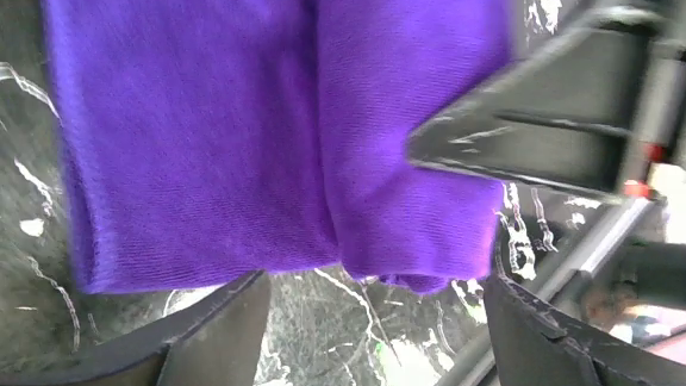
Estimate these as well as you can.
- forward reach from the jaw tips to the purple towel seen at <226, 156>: 0.074 m
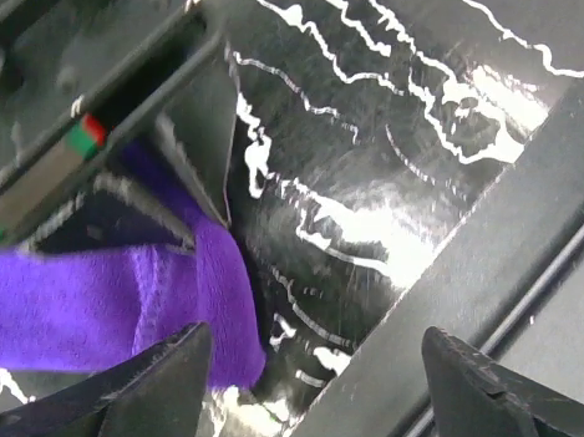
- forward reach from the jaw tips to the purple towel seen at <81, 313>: 0.030 m
